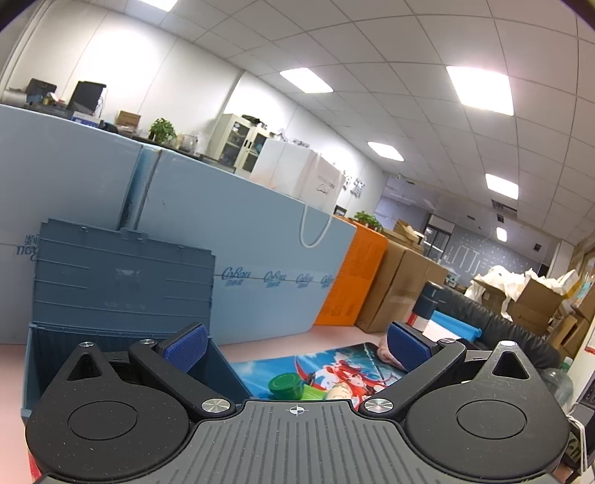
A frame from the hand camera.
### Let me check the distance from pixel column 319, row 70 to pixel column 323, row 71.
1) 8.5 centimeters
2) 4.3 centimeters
2

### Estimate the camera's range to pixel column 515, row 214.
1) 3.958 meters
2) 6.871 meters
1

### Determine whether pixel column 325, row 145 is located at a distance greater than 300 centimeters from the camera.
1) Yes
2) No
1

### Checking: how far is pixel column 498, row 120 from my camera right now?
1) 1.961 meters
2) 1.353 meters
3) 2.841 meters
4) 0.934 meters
1

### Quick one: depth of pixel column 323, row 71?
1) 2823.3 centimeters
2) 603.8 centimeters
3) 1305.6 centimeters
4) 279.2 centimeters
4

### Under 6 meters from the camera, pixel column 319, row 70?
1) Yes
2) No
1

